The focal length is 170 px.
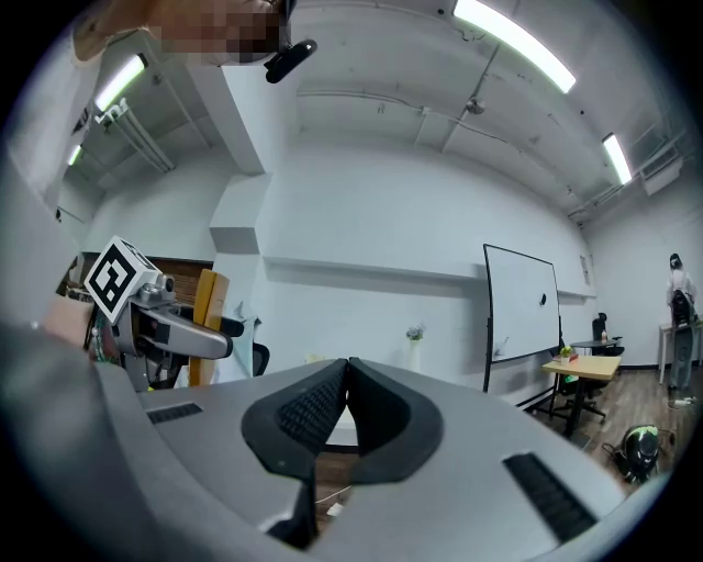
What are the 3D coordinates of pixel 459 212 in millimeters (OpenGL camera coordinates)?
(1087, 669, -1465)

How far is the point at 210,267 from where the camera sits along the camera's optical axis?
124.0 centimetres

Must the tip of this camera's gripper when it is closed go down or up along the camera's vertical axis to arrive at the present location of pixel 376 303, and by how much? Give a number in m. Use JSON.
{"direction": "down", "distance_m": 0.161}

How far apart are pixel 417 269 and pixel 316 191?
1.103 metres

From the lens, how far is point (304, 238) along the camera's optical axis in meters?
1.244

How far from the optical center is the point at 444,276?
132.5cm

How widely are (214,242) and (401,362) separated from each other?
1.790 meters

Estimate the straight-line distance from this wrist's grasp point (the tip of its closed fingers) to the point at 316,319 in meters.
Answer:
1.219

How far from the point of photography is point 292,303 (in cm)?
127.5

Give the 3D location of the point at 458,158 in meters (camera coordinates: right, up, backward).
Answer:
(1.415, 1.608, -1.724)

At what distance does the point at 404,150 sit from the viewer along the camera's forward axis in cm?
163.0

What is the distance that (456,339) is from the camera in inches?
51.59

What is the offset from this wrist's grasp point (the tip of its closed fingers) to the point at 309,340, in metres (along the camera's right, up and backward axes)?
(-0.337, -0.438, -1.103)

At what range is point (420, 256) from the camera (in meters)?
1.291

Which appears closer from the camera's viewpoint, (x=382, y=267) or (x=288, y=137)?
(x=382, y=267)

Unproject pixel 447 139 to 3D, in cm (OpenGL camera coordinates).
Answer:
(114.8, 168.7, -151.1)

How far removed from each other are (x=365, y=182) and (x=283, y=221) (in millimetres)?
826

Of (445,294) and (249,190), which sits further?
(445,294)

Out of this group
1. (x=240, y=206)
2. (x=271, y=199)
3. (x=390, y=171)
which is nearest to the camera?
(x=240, y=206)

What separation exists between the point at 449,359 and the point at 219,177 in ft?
9.906

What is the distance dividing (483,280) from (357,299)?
3.947ft

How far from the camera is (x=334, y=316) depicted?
4.198 ft

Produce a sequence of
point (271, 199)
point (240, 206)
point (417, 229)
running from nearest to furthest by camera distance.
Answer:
1. point (240, 206)
2. point (271, 199)
3. point (417, 229)

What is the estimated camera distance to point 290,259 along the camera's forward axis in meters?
1.217

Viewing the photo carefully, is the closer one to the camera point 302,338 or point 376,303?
point 302,338

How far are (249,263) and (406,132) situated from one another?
7.321 feet

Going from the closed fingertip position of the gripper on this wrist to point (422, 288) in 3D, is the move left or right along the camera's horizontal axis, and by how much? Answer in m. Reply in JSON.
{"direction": "right", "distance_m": 0.620}
